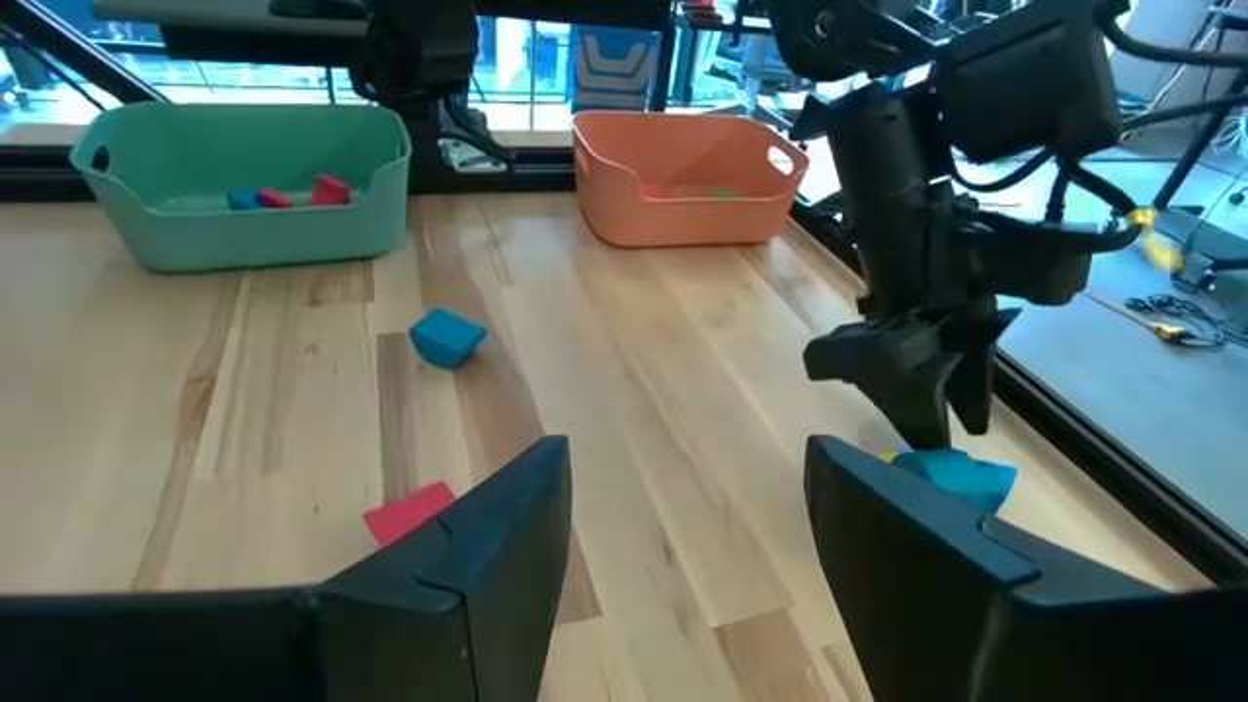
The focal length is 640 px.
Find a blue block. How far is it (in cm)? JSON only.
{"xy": [449, 334], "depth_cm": 39.2}
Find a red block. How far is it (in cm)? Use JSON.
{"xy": [326, 188], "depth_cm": 51.2}
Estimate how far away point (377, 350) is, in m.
0.402
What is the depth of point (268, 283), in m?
0.446
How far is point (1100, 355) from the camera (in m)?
2.149
